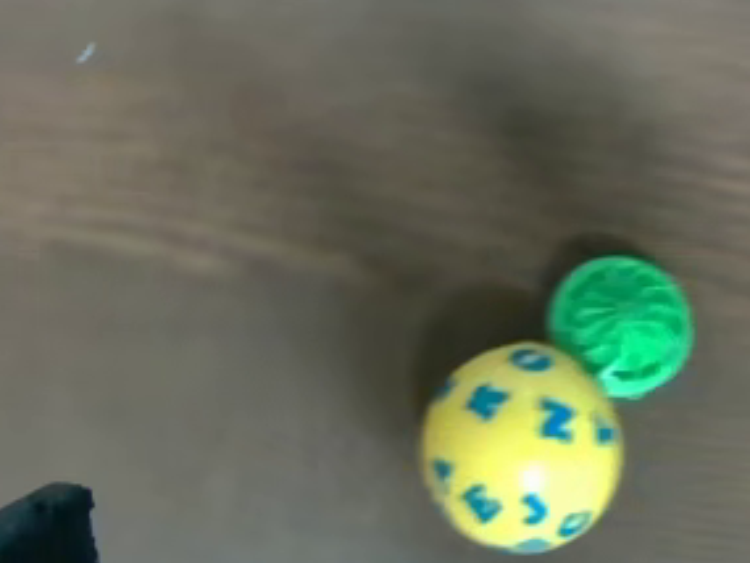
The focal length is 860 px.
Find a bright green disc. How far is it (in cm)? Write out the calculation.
Position in the image: (619, 319)
Endpoints: (571, 272), (678, 369)
Apparent span = √((678 - 571)² + (369 - 272)²) = 144 px
Real span ≈ 5.2 cm
Distance = focal length × real span / apparent span = 860 × 5.2 / 144 = 31.1 cm
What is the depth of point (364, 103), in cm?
37.0
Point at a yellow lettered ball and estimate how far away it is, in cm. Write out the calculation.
Position in the image: (519, 427)
Endpoints: (450, 378), (593, 522)
Apparent span = √((593 - 450)² + (522 - 378)²) = 203 px
Real span ≈ 6.3 cm
Distance = focal length × real span / apparent span = 860 × 6.3 / 203 = 26.7 cm
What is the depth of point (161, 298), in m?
0.33
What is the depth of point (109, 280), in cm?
33.5
